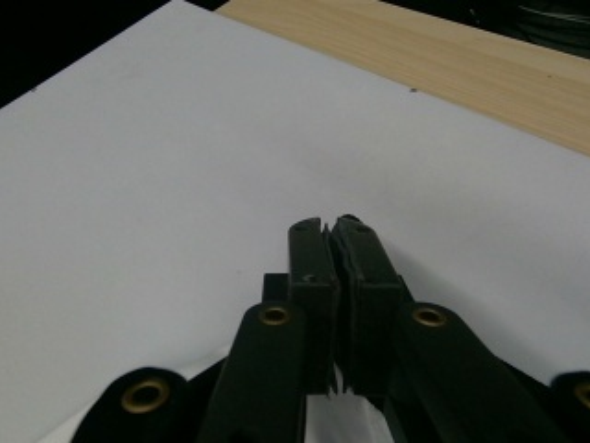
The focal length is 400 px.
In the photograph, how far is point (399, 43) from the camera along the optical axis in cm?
26.6

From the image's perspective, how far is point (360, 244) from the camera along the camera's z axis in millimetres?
93

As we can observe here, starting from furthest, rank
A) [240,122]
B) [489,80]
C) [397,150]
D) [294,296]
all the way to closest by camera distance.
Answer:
[489,80] > [240,122] > [397,150] > [294,296]

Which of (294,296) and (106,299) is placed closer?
(294,296)

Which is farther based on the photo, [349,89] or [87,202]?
[349,89]

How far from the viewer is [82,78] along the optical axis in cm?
25.6

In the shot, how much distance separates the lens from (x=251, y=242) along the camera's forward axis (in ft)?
0.542

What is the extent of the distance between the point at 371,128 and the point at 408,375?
14.9 cm

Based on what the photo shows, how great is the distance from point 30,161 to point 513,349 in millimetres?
244

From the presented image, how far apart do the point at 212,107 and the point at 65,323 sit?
5.08 inches

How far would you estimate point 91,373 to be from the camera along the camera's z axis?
0.142m

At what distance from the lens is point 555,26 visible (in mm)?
1273

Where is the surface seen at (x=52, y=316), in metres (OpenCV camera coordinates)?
(-0.097, 0.038, 0.158)

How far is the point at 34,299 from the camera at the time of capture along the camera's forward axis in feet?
0.538

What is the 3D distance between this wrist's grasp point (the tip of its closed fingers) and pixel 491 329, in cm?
6.8

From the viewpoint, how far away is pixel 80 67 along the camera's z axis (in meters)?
0.264

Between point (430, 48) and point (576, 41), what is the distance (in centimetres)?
131.3

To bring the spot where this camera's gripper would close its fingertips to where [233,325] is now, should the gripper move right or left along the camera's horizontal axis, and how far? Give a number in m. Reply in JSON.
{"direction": "left", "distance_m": 0.029}

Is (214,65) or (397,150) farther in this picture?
(214,65)

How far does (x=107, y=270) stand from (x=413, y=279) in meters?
0.124

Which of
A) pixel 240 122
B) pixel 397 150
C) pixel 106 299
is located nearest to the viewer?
pixel 106 299

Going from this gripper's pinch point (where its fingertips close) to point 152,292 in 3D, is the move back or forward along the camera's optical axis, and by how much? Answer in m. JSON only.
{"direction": "forward", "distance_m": 0.046}

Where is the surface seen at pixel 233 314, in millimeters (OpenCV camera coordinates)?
(-23, 34, 148)

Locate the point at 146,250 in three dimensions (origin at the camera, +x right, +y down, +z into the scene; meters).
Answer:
(-0.064, 0.012, 0.171)

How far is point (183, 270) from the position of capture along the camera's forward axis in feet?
0.531

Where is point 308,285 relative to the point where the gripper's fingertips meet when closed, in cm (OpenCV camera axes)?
(-0.4, 0.6, -3.5)
